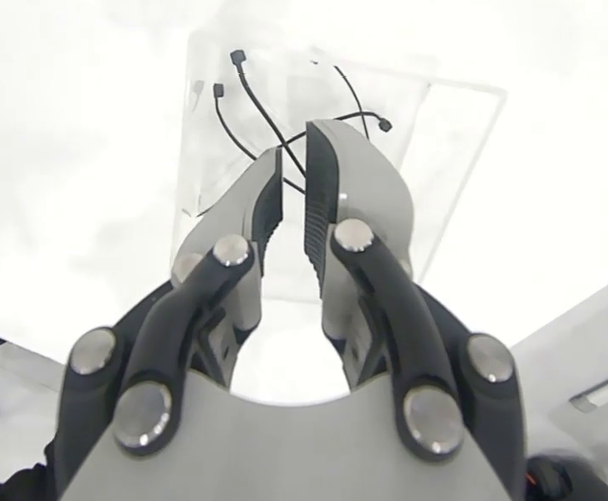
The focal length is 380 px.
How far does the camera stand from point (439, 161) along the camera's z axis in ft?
0.55

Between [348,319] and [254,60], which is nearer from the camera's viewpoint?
[348,319]

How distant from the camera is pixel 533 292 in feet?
0.74

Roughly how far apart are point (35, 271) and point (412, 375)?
0.631 ft

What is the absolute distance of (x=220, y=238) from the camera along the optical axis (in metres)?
0.09

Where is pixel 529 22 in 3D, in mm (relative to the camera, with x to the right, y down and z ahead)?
(87, -86, 129)

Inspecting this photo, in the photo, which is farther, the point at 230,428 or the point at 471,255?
the point at 471,255

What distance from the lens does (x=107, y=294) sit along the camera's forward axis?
0.20 m

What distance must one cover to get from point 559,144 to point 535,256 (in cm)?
6.5

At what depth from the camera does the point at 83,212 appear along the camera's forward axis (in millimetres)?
171

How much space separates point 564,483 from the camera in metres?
1.72

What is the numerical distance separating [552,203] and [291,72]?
14.2cm

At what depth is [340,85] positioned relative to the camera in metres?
0.14

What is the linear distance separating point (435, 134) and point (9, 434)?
5.864ft

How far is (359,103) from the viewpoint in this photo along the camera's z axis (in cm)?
14.6

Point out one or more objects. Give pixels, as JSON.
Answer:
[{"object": "clear tray", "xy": [455, 125]}]

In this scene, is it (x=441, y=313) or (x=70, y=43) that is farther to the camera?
(x=70, y=43)

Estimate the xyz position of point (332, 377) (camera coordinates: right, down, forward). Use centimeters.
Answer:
(1.6, 7.2, 26.2)
